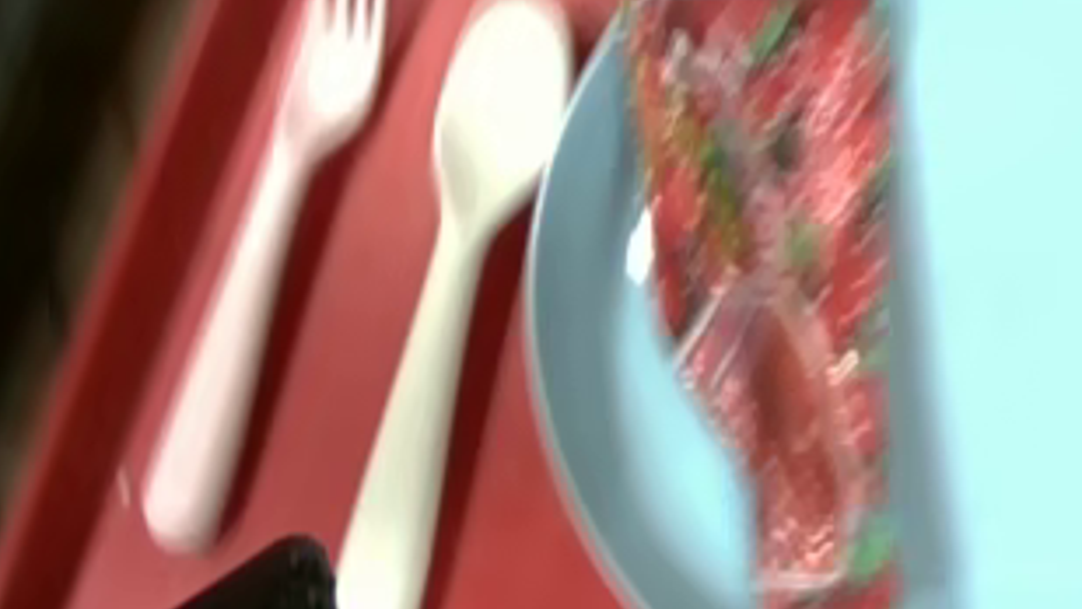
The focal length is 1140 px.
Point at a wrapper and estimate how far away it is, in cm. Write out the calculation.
Pixel: (775, 302)
Opposite edges: (664, 315), (881, 303)
Size in pixels = √((881 − 664)² + (315 − 303)²) = 217 px
Real size ≈ 4.7 cm
Depth = focal length × real size ÷ size in pixels = 1140 × 4.7 ÷ 217 = 24.7 cm
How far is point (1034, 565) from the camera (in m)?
0.226
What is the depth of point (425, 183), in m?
0.284
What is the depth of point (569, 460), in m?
0.248
